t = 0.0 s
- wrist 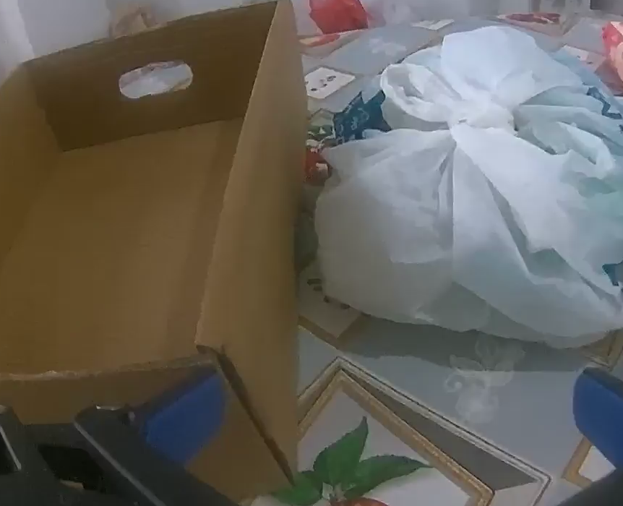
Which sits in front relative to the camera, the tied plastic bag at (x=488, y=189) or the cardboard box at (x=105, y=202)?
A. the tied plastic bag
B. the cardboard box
A
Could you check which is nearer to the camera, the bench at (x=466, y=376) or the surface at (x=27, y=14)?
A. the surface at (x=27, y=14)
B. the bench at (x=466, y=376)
B
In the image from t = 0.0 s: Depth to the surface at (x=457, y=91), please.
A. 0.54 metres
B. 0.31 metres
B
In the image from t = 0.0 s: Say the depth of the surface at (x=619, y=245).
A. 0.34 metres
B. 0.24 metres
B
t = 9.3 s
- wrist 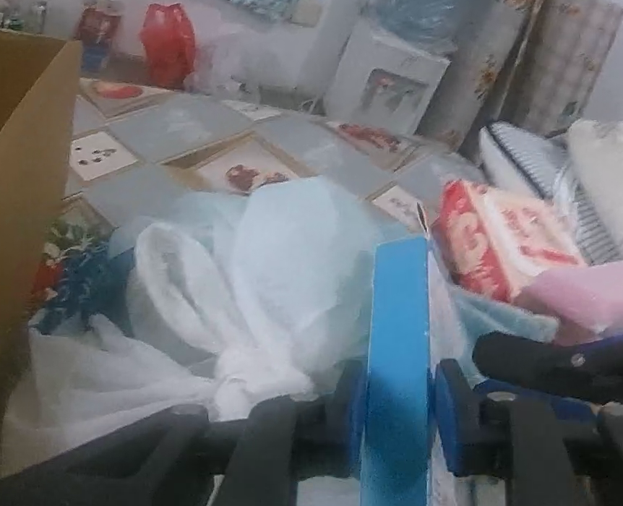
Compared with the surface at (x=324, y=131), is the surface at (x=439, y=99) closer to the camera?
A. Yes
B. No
B
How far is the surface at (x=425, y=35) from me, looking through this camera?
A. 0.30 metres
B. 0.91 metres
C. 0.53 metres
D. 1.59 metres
D
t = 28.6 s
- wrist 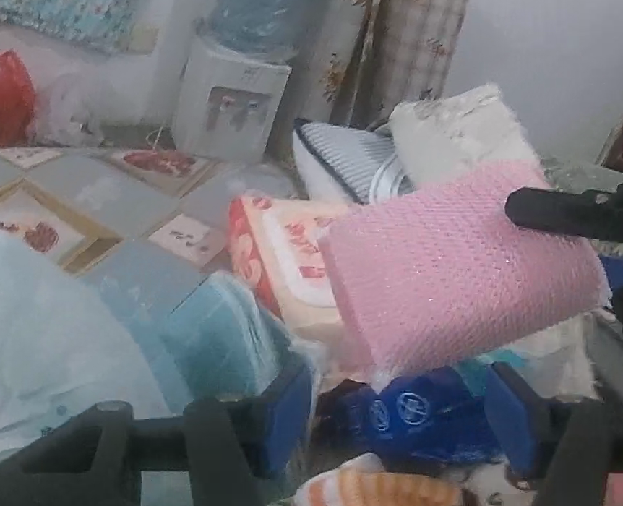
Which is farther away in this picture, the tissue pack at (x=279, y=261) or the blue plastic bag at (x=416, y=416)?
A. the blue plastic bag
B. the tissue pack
B
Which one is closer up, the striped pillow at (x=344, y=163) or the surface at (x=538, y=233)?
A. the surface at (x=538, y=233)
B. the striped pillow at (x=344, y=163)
A
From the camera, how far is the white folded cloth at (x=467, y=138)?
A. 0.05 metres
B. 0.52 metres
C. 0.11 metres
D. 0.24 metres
B
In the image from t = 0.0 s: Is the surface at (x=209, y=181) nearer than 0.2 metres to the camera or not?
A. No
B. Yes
A
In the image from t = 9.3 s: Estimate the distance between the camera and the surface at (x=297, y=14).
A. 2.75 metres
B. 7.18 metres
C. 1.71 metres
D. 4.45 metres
C
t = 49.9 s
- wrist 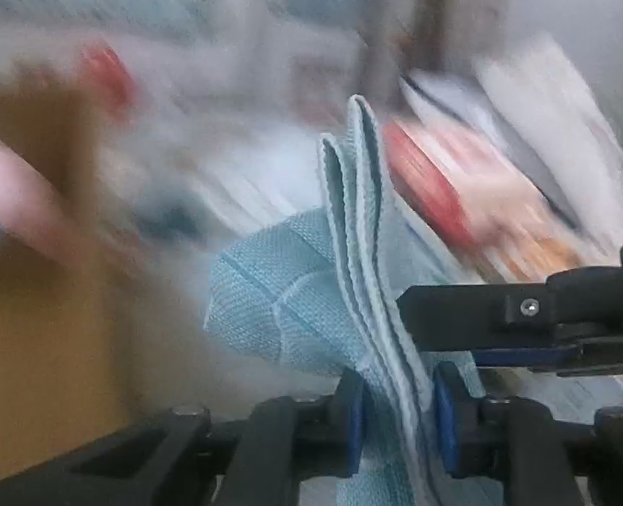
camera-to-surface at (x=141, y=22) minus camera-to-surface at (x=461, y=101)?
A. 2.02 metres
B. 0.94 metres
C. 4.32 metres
B
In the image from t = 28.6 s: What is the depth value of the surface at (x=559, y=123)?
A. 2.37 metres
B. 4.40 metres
A
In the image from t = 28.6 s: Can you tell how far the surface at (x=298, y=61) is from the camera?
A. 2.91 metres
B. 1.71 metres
B
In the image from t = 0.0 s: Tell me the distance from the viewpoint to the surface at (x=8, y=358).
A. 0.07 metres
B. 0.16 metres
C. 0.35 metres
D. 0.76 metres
C
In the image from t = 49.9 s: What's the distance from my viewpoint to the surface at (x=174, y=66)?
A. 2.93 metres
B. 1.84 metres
B
